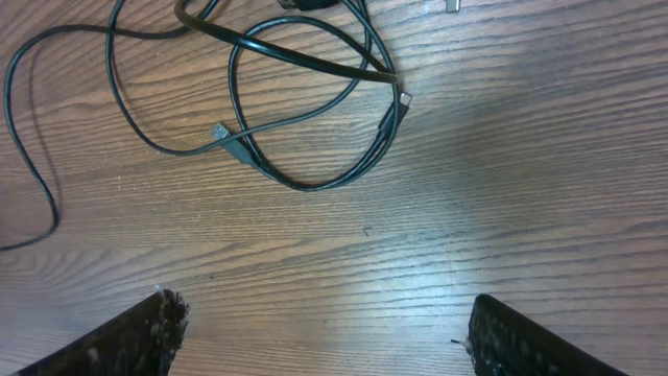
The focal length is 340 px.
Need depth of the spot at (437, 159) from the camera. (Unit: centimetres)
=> ~23.7 cm
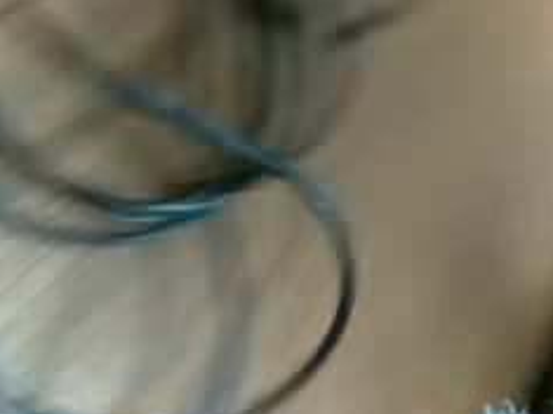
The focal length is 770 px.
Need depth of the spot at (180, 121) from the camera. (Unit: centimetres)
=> ~26.9 cm
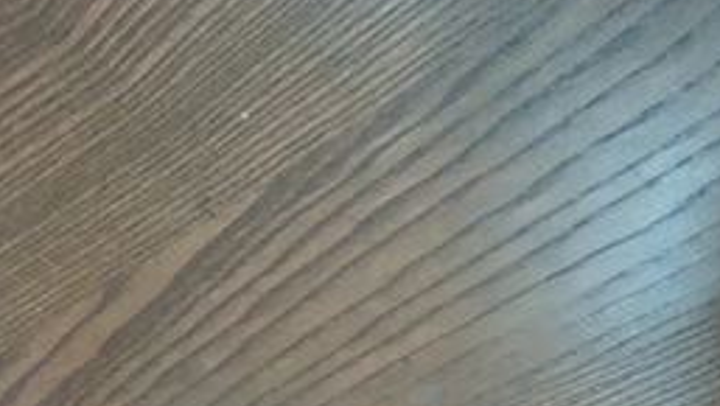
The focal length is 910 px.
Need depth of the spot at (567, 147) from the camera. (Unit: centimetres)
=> ~25.3 cm
